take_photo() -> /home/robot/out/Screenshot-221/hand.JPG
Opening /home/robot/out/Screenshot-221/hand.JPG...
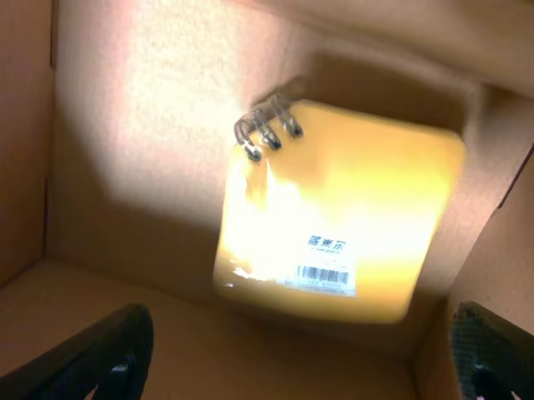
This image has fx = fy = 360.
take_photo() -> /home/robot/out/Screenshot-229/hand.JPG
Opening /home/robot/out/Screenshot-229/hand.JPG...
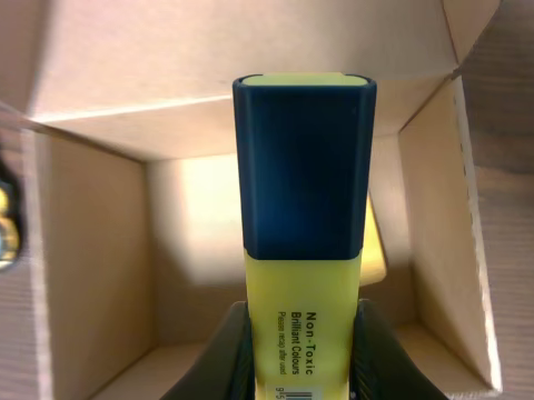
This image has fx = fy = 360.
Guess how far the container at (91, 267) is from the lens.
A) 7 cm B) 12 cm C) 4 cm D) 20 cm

D)

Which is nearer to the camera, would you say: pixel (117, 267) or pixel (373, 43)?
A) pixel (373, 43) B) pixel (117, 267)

A)

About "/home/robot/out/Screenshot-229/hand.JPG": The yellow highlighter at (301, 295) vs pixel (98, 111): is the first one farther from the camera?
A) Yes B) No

B)

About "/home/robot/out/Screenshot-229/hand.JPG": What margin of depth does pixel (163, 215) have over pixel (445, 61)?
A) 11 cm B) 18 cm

A)

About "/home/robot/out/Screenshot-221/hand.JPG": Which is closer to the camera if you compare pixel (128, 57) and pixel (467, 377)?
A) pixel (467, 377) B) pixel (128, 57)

A)

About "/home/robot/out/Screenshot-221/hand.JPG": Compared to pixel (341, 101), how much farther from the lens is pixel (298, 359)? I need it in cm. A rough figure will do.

3 cm.

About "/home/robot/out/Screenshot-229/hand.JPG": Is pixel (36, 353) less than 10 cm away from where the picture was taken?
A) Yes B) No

B)

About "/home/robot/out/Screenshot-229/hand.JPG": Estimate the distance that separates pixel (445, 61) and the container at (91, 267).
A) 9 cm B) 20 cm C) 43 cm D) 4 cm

B)

